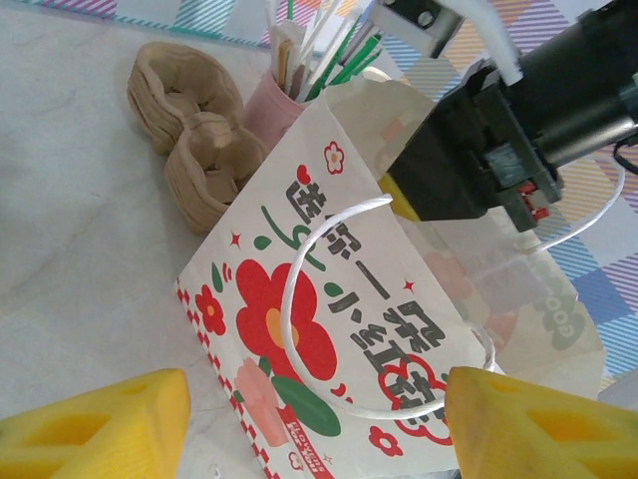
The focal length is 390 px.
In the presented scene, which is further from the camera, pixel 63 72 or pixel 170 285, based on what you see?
pixel 63 72

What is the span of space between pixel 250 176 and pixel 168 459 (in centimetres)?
37.1

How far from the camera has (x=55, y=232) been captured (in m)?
0.35

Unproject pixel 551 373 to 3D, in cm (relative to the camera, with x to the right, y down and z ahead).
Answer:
(15.8, 8.8, 25.7)

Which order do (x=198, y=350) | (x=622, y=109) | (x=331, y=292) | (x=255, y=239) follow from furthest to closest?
(x=198, y=350)
(x=255, y=239)
(x=331, y=292)
(x=622, y=109)

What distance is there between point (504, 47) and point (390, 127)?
5.28 inches

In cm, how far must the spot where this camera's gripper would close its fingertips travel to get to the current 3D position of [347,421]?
17.8

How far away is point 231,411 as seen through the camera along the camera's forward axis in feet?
1.18

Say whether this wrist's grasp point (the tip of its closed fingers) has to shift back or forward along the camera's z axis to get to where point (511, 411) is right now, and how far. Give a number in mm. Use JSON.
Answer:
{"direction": "back", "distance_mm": 25}

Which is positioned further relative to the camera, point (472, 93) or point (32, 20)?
point (32, 20)

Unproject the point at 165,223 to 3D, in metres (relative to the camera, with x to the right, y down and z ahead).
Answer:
(-0.158, -0.019, 0.418)

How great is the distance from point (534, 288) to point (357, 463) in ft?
0.56

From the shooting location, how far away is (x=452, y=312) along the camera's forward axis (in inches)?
6.88

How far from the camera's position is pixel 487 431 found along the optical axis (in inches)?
2.84

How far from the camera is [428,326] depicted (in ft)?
0.61

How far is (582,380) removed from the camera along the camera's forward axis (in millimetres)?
238

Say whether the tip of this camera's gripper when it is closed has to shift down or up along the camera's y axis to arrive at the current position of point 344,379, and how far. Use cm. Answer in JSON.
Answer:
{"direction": "down", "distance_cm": 5.1}

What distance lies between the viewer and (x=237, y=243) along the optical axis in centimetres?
29.1

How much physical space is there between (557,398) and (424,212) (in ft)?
0.51

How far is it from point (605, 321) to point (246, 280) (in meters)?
0.69

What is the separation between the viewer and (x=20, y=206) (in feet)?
1.12

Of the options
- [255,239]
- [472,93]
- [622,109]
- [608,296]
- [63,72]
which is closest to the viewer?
[622,109]

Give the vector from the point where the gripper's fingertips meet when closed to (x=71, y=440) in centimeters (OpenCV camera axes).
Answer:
(-4.5, 0.2, -2.2)

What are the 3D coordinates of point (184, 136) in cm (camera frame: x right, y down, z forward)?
(-12.5, -10.1, 37.9)

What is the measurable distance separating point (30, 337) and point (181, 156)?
0.635ft

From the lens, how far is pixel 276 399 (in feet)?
1.00
